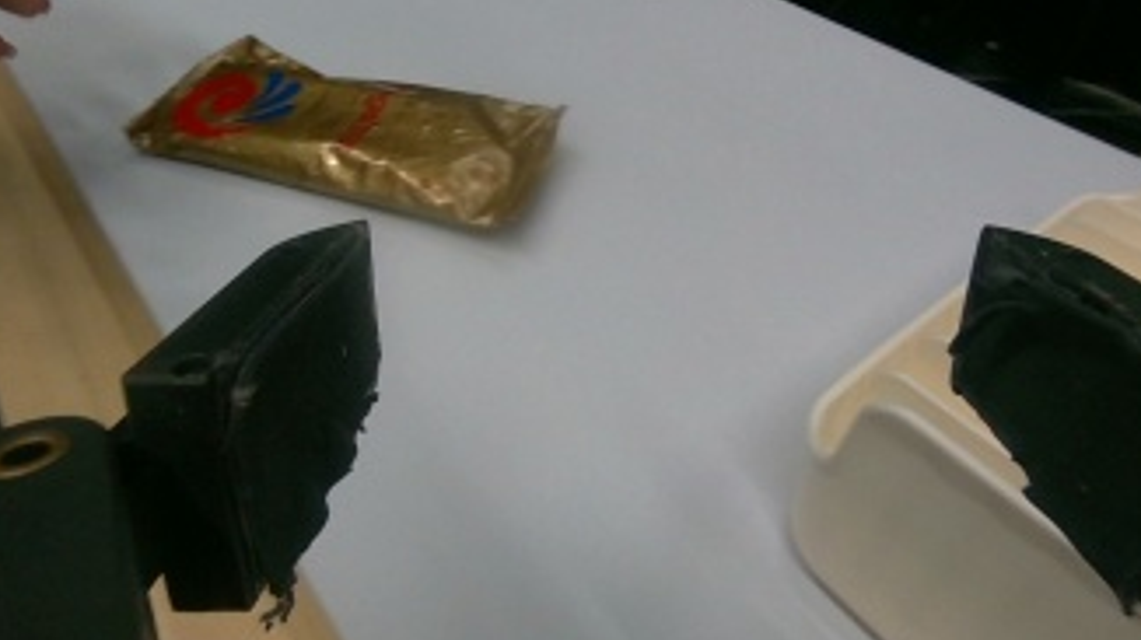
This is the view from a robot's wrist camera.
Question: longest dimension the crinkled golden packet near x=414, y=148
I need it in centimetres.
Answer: 19 cm

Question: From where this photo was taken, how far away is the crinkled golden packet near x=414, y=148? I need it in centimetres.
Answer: 35 cm

